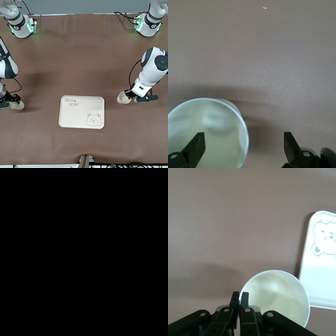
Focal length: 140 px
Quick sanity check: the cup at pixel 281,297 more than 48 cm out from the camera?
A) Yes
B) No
B

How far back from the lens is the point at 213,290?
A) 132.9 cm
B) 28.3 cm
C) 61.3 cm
B

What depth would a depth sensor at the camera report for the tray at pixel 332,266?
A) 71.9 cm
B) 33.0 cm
B

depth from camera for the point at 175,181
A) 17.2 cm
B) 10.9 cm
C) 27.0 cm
C

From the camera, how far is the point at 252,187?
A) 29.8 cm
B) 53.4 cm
A

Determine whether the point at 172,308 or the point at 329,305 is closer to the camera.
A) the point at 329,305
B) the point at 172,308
B

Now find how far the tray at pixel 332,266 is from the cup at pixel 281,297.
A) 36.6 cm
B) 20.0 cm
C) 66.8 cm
B

